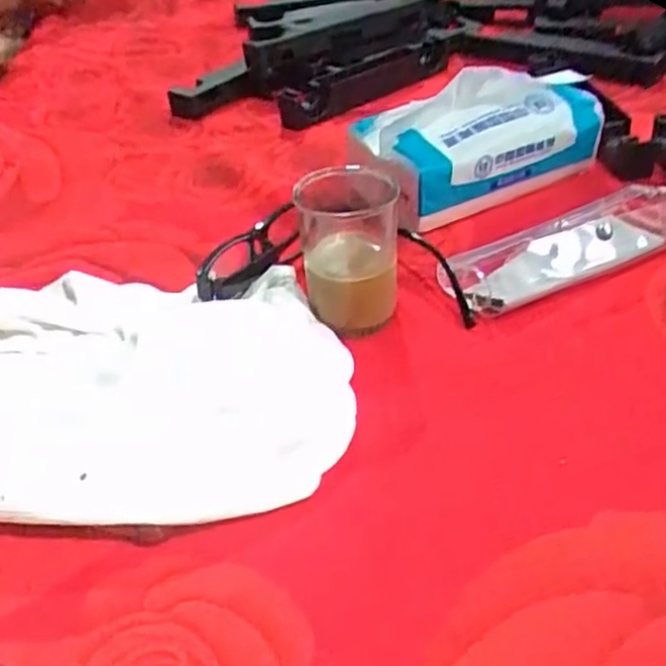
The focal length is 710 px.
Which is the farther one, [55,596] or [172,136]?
[172,136]

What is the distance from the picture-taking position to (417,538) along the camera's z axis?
0.934ft

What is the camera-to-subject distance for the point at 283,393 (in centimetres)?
32.6

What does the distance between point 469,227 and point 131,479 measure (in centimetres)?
28.2

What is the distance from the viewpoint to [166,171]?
0.568 meters

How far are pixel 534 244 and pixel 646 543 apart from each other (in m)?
0.197

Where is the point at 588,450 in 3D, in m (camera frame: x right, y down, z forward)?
(0.113, 0.052, 0.315)

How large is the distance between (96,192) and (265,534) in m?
0.369

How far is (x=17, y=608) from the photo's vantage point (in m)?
0.277

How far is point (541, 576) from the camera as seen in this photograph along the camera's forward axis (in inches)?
10.67

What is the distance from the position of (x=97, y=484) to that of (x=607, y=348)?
0.252 m

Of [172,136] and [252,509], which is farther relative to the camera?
[172,136]

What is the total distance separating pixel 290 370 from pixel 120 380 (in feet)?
0.264

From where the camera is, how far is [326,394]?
0.336 meters

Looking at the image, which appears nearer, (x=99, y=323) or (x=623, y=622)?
(x=623, y=622)

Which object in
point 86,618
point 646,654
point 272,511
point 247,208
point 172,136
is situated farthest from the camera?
point 172,136

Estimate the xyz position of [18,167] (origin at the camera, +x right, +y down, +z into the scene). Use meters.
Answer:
(-0.263, -0.138, 0.594)

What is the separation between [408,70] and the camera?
0.651m

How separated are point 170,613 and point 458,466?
0.133m

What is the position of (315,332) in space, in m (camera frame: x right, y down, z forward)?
(-0.009, 0.000, 0.368)

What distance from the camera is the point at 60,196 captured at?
56.9cm

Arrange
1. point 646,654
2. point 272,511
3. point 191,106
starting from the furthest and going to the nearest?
point 191,106 → point 272,511 → point 646,654

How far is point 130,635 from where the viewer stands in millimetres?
267
